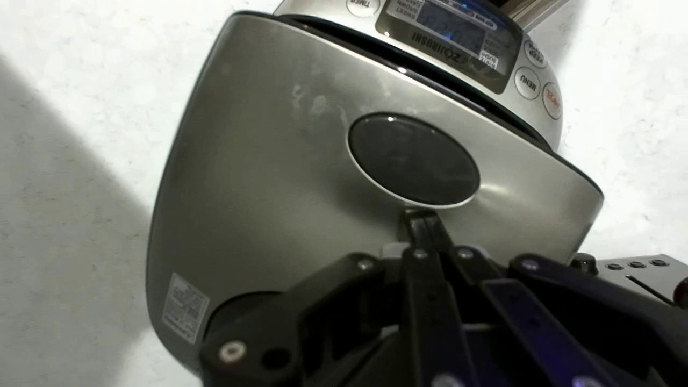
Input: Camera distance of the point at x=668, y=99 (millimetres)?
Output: 439 millimetres
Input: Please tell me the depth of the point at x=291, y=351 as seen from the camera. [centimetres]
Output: 8.7 centimetres
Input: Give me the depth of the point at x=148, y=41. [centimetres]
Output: 41.1 centimetres
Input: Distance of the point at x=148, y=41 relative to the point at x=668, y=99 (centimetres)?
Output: 56.7 centimetres
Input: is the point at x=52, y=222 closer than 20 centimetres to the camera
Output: no
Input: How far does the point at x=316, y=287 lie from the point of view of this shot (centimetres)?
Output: 10.8 centimetres
